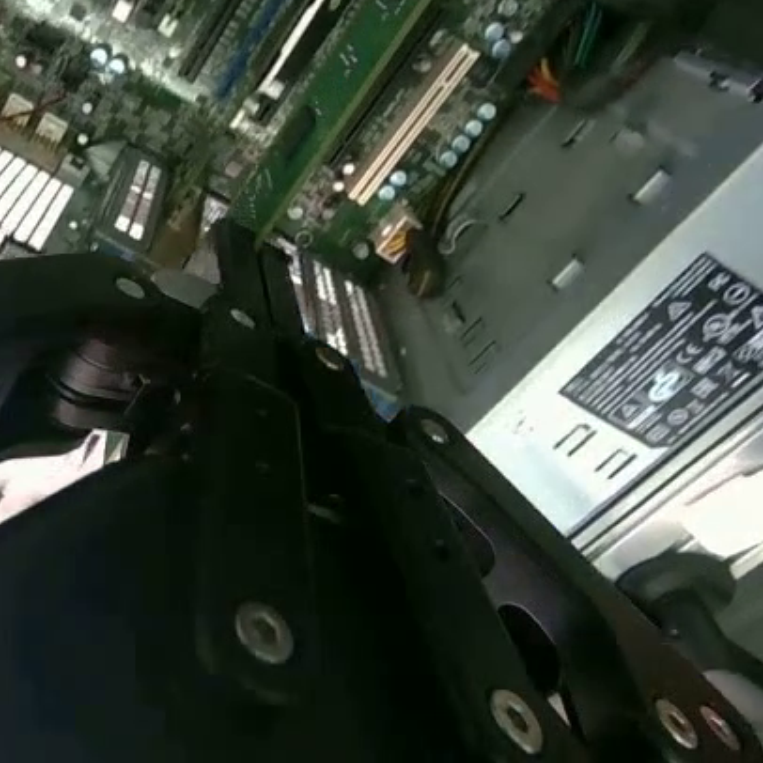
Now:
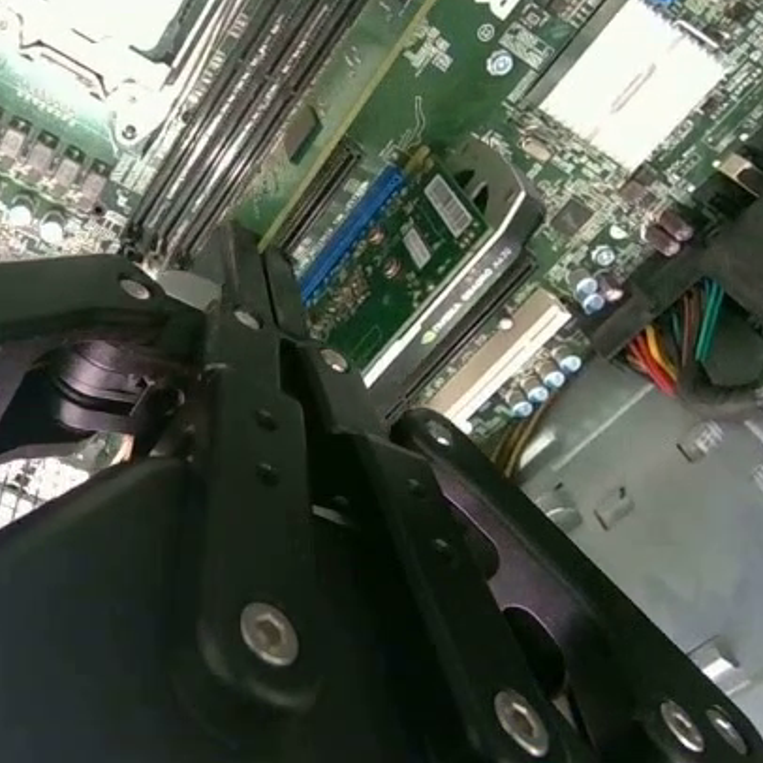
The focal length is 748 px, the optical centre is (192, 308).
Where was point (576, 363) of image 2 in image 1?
[490, 111]
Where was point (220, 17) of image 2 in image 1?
out of view
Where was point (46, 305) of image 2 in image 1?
on the gripper
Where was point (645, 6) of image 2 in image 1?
out of view
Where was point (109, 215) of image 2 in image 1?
out of view
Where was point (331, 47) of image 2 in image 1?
out of view
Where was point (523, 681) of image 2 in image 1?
on the gripper
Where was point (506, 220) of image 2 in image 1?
out of view
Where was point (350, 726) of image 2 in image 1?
on the gripper
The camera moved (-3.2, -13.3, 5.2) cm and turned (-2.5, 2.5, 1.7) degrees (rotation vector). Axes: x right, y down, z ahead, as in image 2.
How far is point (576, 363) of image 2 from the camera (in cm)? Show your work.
Match in image 1: (490, 111)
Lens distortion: small
Without the rotation = (490, 111) rotated by (2.5, -2.5, -1.7) degrees = (450, 71)
Parallax in y = 71 - 363 = -292 px
Pixels from centre = 71 - 308 = -237 px
Depth = (focal length * move down - pixels from centre * move ahead) / parallax = (748 * (-13.3) - (-237) * 5.2) / (-292) = (-9948.4 - (-1232.4)) / (-292) = -8716 / (-292) = 29.8 cm
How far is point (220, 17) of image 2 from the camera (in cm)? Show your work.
Match in image 1: out of view, so can't triangulate
Depth: about 23.3 cm
